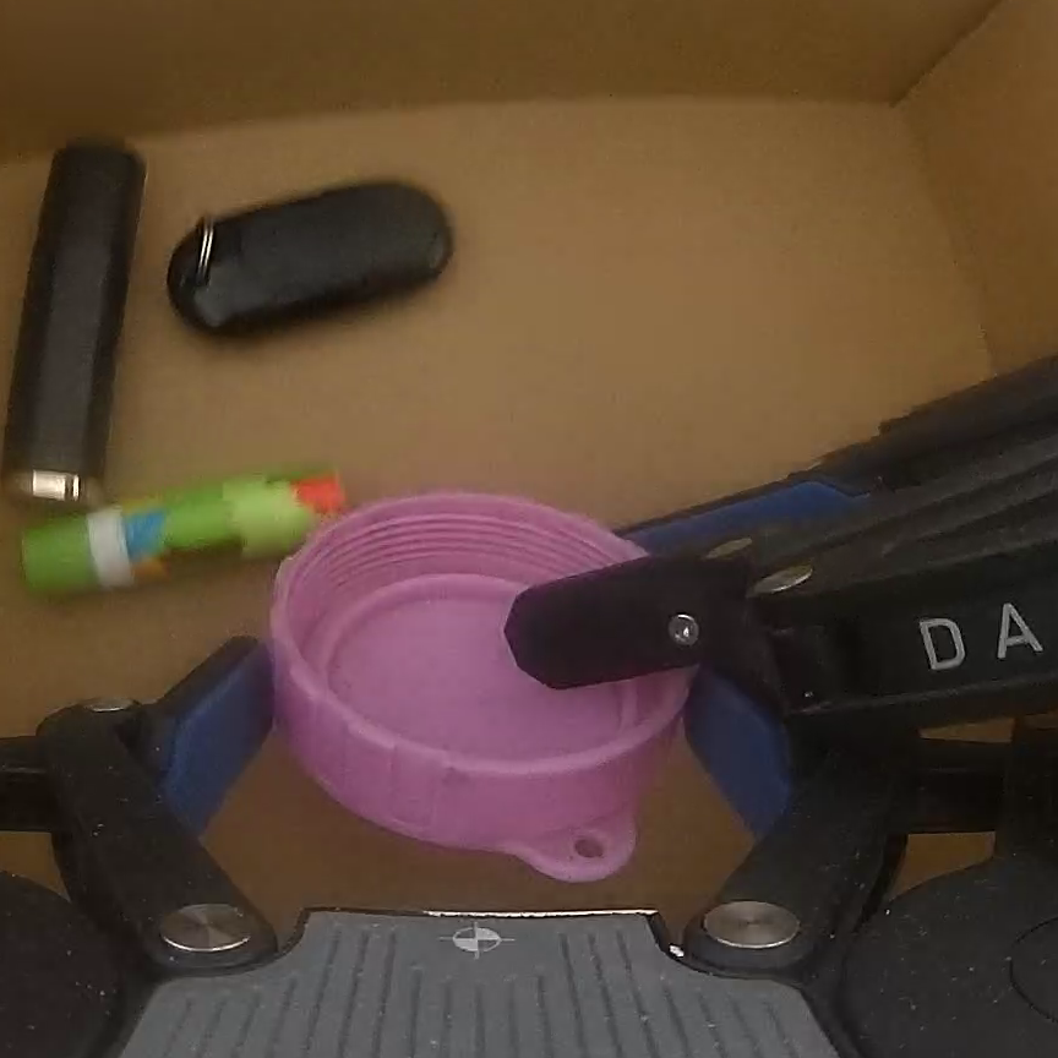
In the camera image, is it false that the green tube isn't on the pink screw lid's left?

yes

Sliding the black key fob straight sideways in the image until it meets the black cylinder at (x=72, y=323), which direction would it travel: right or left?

left

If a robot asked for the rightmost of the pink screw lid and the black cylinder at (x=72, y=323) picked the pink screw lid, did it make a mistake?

no

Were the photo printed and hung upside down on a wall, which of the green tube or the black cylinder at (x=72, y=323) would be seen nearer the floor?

the black cylinder

